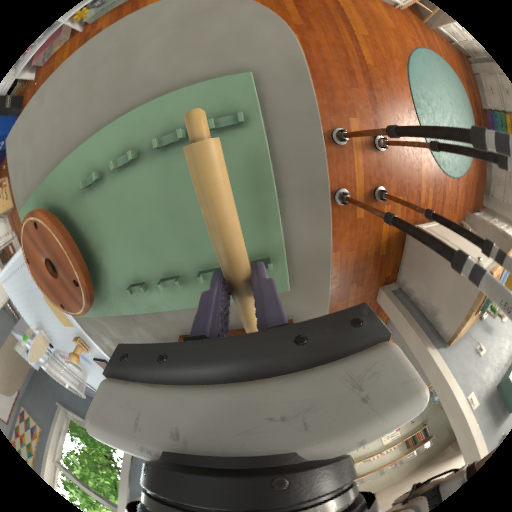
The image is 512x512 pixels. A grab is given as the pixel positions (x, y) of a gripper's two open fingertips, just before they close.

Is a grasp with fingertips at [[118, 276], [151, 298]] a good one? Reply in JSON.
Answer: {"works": true}

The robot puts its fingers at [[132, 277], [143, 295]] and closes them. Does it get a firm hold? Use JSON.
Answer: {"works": true}

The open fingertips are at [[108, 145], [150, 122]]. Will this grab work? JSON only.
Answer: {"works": false, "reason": "misses"}

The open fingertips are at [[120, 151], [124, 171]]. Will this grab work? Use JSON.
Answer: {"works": true}

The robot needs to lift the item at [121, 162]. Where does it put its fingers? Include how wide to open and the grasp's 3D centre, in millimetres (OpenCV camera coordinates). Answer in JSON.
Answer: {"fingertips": [[122, 146], [128, 173]], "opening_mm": 33, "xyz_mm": [-141, -103, 147]}

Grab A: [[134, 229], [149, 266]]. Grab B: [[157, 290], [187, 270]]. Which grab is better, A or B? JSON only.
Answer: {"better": "B", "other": "misses"}

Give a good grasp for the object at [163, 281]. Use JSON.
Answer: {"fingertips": [[166, 270], [175, 290]]}

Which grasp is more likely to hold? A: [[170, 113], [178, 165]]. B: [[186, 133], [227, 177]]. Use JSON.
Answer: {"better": "A", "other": "finger_hits_object"}

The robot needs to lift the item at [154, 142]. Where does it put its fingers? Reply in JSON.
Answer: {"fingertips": [[167, 124], [173, 154]]}

